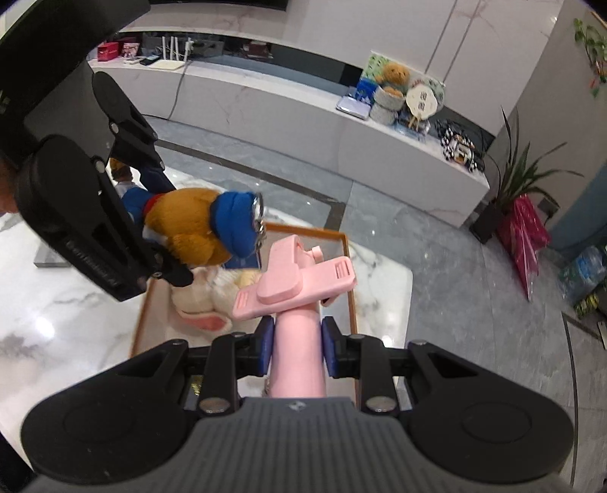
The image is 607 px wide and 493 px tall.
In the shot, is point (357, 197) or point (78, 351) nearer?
point (78, 351)

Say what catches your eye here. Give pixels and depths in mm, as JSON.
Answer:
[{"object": "pink phone holder", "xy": [296, 284], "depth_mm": 137}]

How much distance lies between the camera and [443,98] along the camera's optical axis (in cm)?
108.9

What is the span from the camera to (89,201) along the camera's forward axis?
100mm

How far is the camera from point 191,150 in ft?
4.074

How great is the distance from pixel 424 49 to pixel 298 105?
681 mm

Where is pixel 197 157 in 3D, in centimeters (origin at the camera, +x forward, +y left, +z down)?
(121.4, 46.6, -45.0)

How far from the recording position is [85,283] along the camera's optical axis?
12.93 inches

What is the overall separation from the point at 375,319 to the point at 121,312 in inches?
14.30

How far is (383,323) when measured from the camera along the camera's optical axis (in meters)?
0.413

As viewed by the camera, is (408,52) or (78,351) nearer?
(78,351)

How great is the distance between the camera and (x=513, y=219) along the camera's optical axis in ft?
3.926

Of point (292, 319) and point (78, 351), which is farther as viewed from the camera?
point (78, 351)

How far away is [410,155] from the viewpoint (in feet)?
3.820

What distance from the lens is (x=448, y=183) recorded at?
118.8cm

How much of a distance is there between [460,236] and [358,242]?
0.643 metres

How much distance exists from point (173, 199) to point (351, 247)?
365 mm

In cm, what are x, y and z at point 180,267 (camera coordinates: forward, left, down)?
(17.4, 7.7, 0.8)
